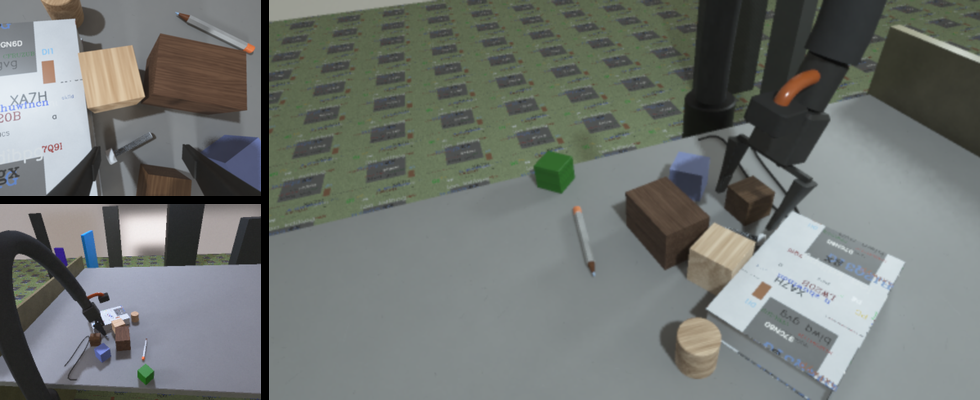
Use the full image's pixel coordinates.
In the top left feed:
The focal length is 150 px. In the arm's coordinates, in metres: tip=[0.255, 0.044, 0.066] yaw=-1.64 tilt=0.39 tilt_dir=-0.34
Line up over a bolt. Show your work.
Bolt: pixel (113, 154)
Where the gripper would land: (134, 145)
Gap right in the image ≈ -0.024 m
Gap up in the image ≈ -0.006 m
Image right, in the arm's axes = (cos(yaw), sin(yaw)) = (cos(-1.64), sin(-1.64)) = (-0.069, -0.998)
Image up, in the arm's axes = (-sin(yaw), cos(yaw)) = (0.998, -0.069)
Move = gap right × image right + gap up × image up = -0.024 × (-0.069, -0.998) + (-0.006) × (0.998, -0.069) = (-0.004, 0.024) m
Target = tip + move = (0.255, 0.044) + (-0.004, 0.024) = (0.251, 0.068) m
Distance to move = √((-0.004)² + 0.024²) = 0.024 m
Lined up before moving (within 0.02 m)? 0.024 ≥ 0.02, so no
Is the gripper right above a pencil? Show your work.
Pencil: pixel (217, 32)
Where the gripper would land: (134, 145)
Gap right in the image ≈ 0.118 m
Gap up in the image ≈ 0.146 m
Image right, in the arm's axes = (cos(yaw), sin(yaw)) = (cos(-1.64), sin(-1.64)) = (-0.069, -0.998)
Image up, in the arm's axes = (-sin(yaw), cos(yaw)) = (0.998, -0.069)
Move = gap right × image right + gap up × image up = 0.118 × (-0.069, -0.998) + 0.146 × (0.998, -0.069) = (0.138, -0.128) m
Target = tip + move = (0.255, 0.044) + (0.138, -0.128) = (0.393, -0.084) m
Distance to move = √(0.138² + (-0.128)²) = 0.188 m
Lined up (within 0.02 m)? 0.188 ≥ 0.02, so no
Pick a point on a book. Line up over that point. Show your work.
Book: pixel (42, 107)
Where the gripper would land: (134, 145)
Gap right in the image ≈ -0.087 m
Gap up in the image ≈ 0.041 m
Image right, in the arm's axes = (cos(yaw), sin(yaw)) = (cos(-1.64), sin(-1.64)) = (-0.069, -0.998)
Image up, in the arm's axes = (-sin(yaw), cos(yaw)) = (0.998, -0.069)
Move = gap right × image right + gap up × image up = -0.087 × (-0.069, -0.998) + 0.041 × (0.998, -0.069) = (0.047, 0.084) m
Target = tip + move = (0.255, 0.044) + (0.047, 0.084) = (0.302, 0.128) m
Distance to move = √(0.047² + 0.084²) = 0.096 m
Lined up before moving (within 0.02 m)? 0.096 ≥ 0.02, so no
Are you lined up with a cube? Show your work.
Cube: pixel (111, 78)
Where the gripper would land: (134, 145)
Gap right in the image ≈ -0.025 m
Gap up in the image ≈ 0.063 m
Image right, in the arm's axes = (cos(yaw), sin(yaw)) = (cos(-1.64), sin(-1.64)) = (-0.069, -0.998)
Image up, in the arm's axes = (-sin(yaw), cos(yaw)) = (0.998, -0.069)
Move = gap right × image right + gap up × image up = -0.025 × (-0.069, -0.998) + 0.063 × (0.998, -0.069) = (0.065, 0.021) m
Target = tip + move = (0.255, 0.044) + (0.065, 0.021) = (0.320, 0.065) m
Distance to move = √(0.065² + 0.021²) = 0.068 m
Lined up (within 0.02 m)? 0.068 ≥ 0.02, so no
